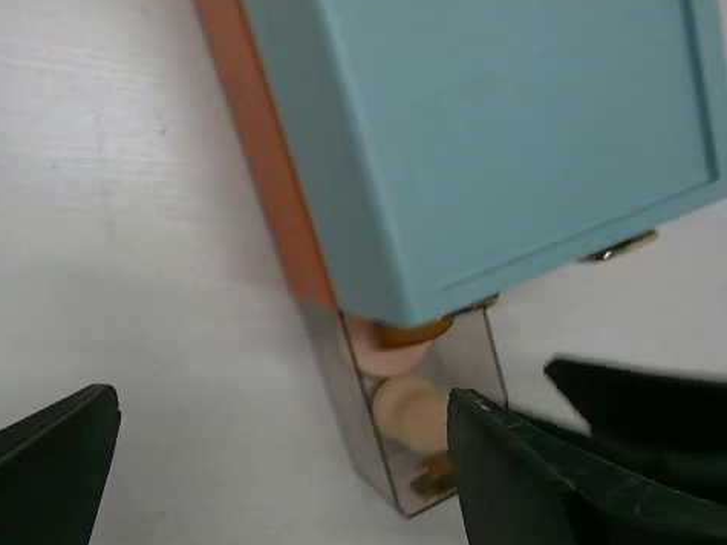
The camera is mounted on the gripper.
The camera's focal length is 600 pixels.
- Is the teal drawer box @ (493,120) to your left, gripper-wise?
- nope
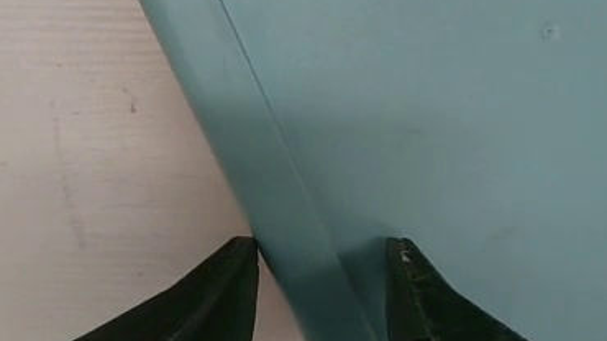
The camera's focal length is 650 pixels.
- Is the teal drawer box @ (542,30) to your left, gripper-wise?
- nope
